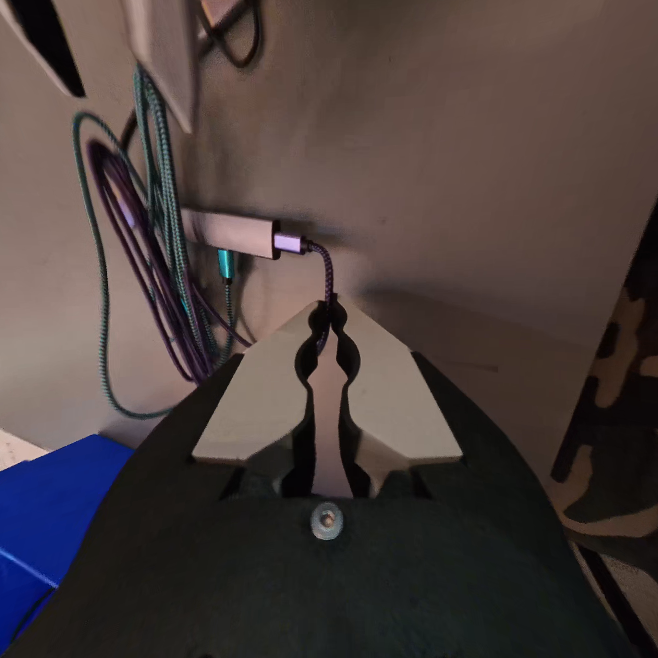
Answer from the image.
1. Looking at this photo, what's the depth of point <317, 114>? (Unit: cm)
I'd say 15.3 centimeters.
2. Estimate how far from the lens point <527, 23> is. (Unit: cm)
Maybe 11.8 centimeters.
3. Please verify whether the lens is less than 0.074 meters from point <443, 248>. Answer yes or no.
no
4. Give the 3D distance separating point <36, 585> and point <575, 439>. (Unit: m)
0.480 meters
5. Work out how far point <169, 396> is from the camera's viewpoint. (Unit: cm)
It's about 23.9 centimeters away.
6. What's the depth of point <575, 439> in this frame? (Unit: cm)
Around 17.8 centimeters.
